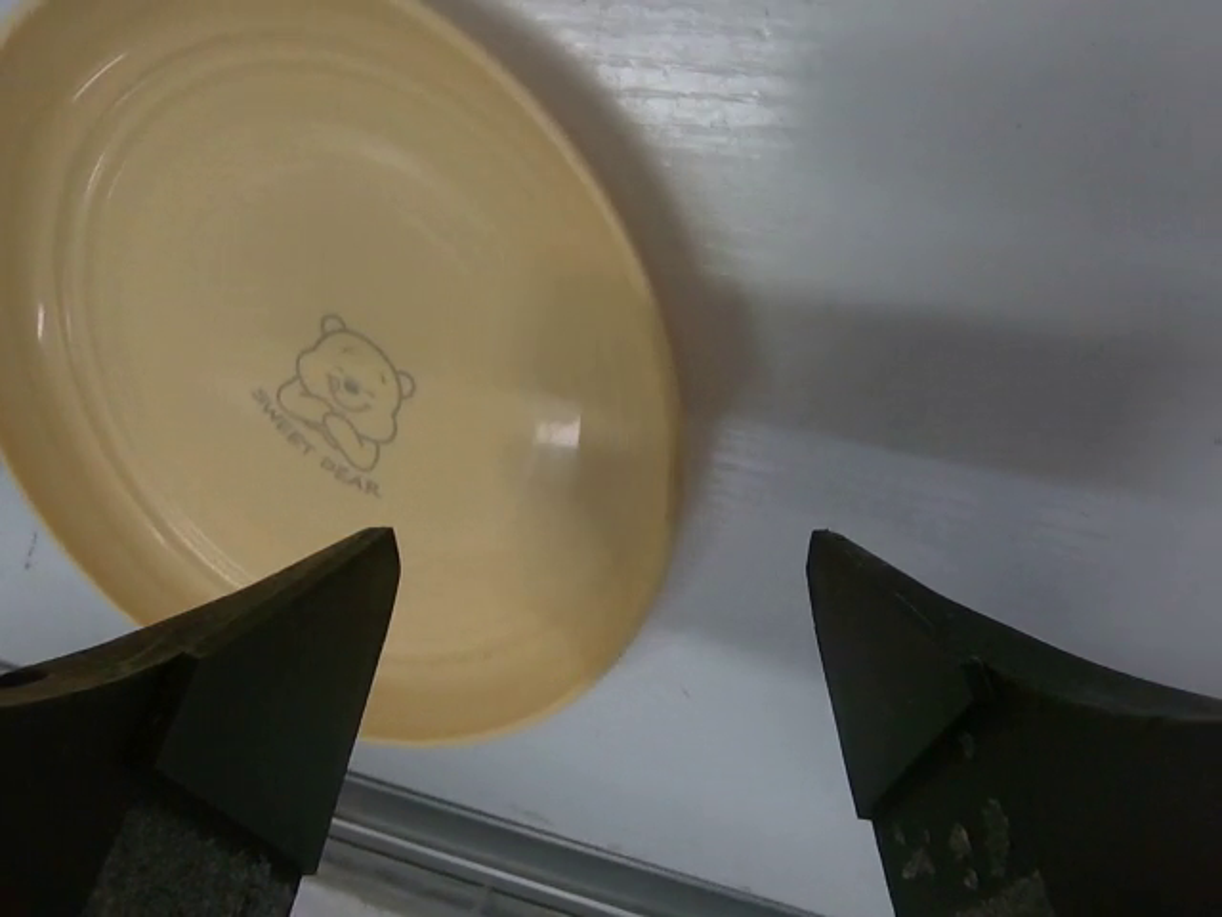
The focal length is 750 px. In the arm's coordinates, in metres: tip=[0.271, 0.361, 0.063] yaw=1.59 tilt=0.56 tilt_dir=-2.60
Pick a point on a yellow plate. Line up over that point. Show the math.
Yellow plate: at (325, 291)
Where the gripper would land: (643, 485)
Offset right in the picture ~ -0.086 m
Offset up in the picture ~ 0.041 m
Picture right, in the arm's axes = (cos(yaw), sin(yaw)) = (cos(1.59), sin(1.59)) = (-0.019, 1.000)
Picture up, in the arm's axes = (-sin(yaw), cos(yaw)) = (-1.000, -0.019)
Move = offset right * picture right + offset up * picture up = -0.086 * (-0.019, 1.000) + 0.041 * (-1.000, -0.019) = (-0.039, -0.087) m
Target = tip + move = (0.271, 0.361) + (-0.039, -0.087) = (0.232, 0.274) m
Distance to move = sqrt((-0.039)**2 + (-0.087)**2) = 0.095 m
Lined up before the move (within 0.02 m)? 0.095 >= 0.02, so no
